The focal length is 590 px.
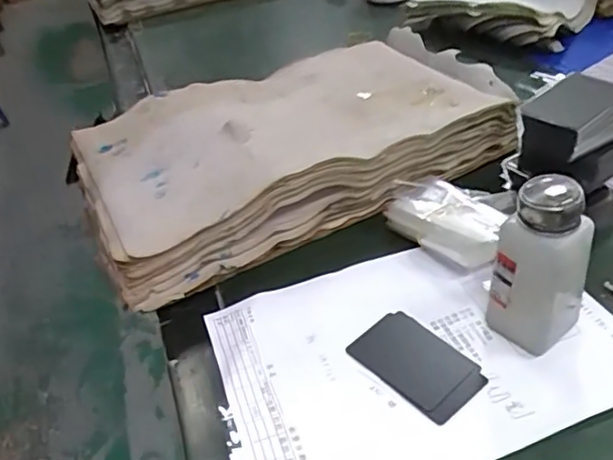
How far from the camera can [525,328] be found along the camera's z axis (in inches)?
16.71

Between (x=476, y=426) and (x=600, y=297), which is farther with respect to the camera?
(x=600, y=297)

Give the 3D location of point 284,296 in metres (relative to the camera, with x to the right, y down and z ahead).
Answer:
(-0.019, 0.057, 0.508)

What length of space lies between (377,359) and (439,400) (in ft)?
0.18

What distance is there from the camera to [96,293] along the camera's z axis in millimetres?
1673

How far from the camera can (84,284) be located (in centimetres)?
169.4

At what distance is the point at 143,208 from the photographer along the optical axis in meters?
0.54

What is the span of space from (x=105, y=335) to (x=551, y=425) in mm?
1366

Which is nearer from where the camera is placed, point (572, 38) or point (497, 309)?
point (497, 309)

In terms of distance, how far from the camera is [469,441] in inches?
15.16

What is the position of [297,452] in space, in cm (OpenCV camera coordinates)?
(-0.6, 14.8, 39.3)

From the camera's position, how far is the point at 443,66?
707 millimetres

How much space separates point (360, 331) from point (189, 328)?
156mm

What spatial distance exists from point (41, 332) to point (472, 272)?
1429 millimetres

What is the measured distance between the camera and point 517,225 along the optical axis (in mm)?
387

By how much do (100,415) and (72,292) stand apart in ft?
1.39

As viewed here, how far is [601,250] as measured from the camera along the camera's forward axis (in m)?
0.50

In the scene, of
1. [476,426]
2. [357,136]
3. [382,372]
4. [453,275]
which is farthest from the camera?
[357,136]

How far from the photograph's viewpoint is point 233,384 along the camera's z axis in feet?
1.43

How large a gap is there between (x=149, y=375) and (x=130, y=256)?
3.378 feet

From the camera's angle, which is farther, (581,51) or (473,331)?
(581,51)

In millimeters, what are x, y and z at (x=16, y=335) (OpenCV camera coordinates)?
(-786, 285, 1624)

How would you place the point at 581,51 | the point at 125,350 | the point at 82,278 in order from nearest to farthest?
the point at 581,51
the point at 125,350
the point at 82,278
